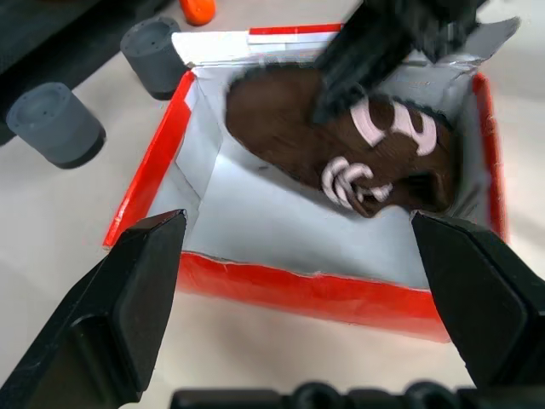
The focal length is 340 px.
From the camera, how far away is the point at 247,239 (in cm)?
25.4

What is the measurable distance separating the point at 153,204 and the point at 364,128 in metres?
0.136

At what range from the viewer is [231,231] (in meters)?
0.260

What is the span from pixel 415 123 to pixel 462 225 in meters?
0.137

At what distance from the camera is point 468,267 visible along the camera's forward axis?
7.5cm

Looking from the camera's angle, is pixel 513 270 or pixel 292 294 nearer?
pixel 513 270

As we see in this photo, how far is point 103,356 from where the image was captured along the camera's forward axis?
0.061 m

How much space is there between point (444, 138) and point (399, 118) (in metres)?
0.038

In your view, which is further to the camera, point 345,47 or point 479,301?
point 345,47

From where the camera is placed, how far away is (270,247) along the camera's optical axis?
247 mm

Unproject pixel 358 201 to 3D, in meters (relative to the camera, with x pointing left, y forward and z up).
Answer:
(-0.054, 0.213, 0.002)

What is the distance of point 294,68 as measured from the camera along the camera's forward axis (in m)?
0.195

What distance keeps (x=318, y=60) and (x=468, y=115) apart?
0.101 meters

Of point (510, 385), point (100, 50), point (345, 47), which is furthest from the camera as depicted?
point (100, 50)

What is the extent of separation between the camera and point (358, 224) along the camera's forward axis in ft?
0.791

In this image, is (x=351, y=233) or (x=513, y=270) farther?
(x=351, y=233)

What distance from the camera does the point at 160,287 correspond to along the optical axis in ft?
0.260

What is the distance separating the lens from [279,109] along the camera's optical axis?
203 mm

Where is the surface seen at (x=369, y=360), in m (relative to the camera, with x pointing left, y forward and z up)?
(-0.059, 0.206, -0.096)

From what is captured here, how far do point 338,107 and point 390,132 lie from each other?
0.115ft

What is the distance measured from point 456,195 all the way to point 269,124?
0.123m

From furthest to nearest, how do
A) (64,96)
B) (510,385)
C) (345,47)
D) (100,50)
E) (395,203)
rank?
(100,50) → (64,96) → (395,203) → (345,47) → (510,385)

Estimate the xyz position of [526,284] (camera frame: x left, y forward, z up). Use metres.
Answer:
(-0.048, 0.063, -0.015)
